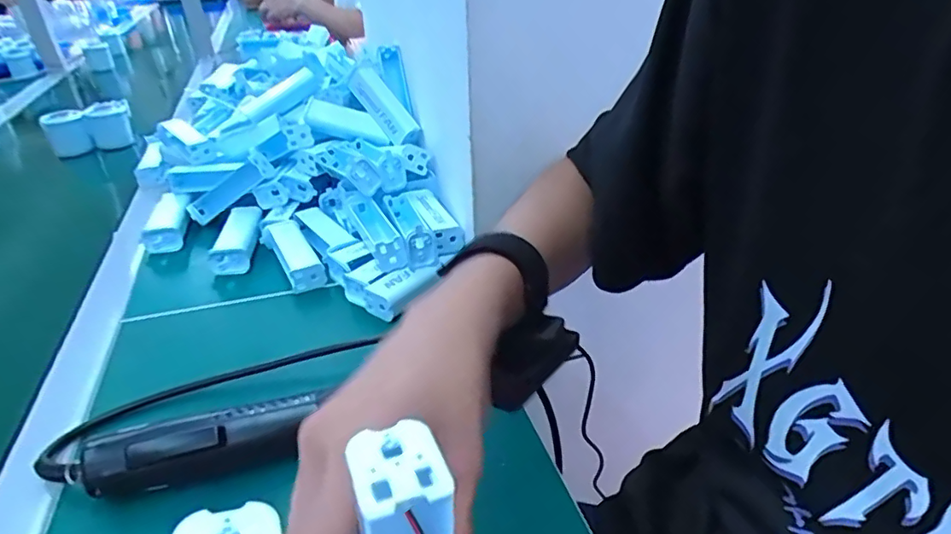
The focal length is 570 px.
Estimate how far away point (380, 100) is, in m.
0.65
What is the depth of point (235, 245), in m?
0.60
